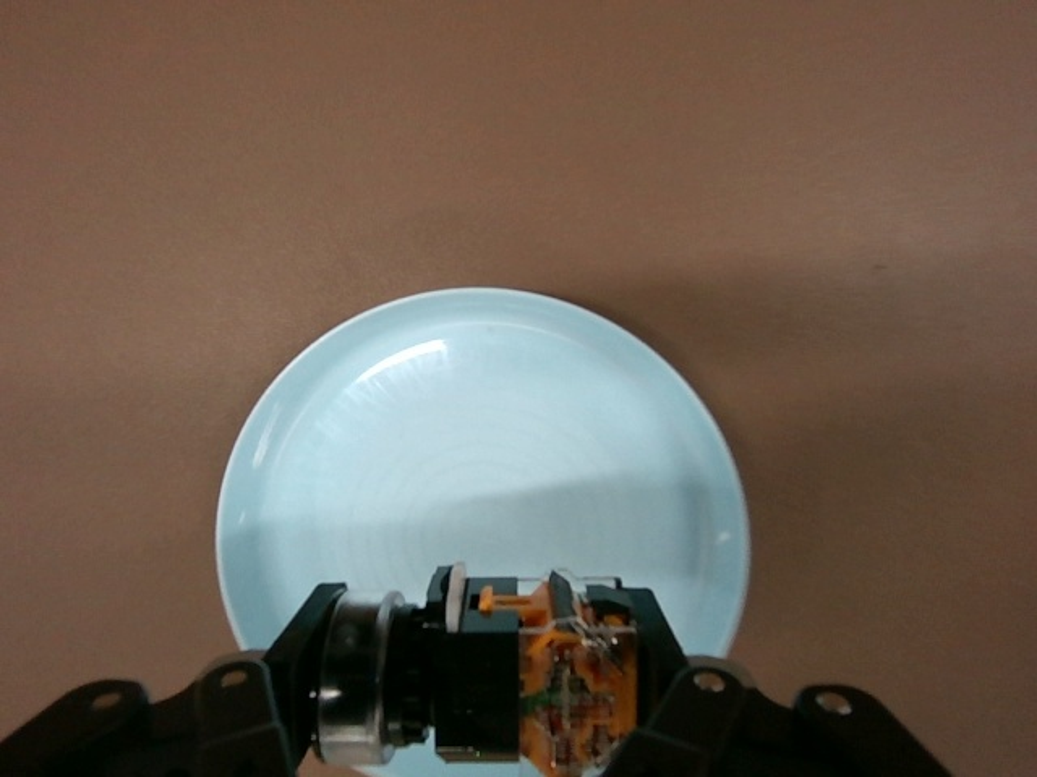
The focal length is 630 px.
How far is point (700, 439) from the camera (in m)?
0.217
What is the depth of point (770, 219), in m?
0.223
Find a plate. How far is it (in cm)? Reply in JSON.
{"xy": [495, 429], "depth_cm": 22.7}
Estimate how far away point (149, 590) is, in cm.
24.3
